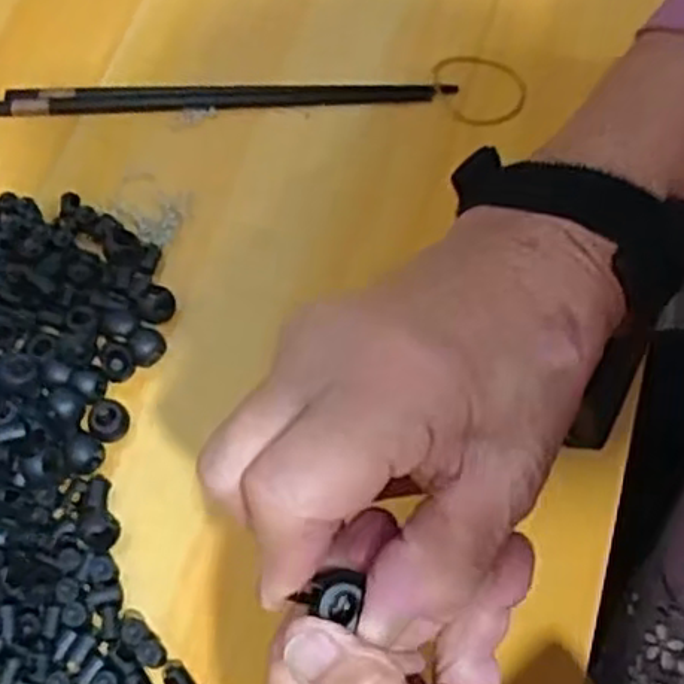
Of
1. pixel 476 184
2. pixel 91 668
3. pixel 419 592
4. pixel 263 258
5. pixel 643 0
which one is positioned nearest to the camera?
pixel 419 592

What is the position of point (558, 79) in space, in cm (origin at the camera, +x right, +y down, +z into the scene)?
(11.4, -13.9, 48.6)

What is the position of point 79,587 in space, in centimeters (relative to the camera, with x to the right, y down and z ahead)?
(-10.4, 9.8, 35.8)

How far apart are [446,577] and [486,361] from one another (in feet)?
0.189

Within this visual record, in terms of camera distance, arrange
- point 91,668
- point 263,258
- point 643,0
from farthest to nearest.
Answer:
point 643,0, point 263,258, point 91,668

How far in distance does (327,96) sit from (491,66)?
0.090 m

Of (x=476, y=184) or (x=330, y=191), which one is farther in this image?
(x=330, y=191)

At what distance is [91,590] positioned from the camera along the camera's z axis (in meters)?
0.359

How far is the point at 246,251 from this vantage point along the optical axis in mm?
433

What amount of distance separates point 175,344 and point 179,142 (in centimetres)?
11.6

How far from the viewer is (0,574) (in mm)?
355

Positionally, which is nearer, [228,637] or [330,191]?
[228,637]

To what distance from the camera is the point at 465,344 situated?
0.229 meters

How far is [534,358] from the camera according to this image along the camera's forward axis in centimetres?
24.3

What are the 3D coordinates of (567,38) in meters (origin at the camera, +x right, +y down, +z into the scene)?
(0.121, -0.165, 0.498)

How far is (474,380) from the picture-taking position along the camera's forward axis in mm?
227

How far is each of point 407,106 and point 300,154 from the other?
0.062 metres

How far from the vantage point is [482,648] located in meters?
0.280

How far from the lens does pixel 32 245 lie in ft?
1.399

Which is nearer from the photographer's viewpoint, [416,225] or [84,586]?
[84,586]

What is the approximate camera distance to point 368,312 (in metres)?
0.236

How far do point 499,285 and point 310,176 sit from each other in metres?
0.218

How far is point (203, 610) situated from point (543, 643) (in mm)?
134
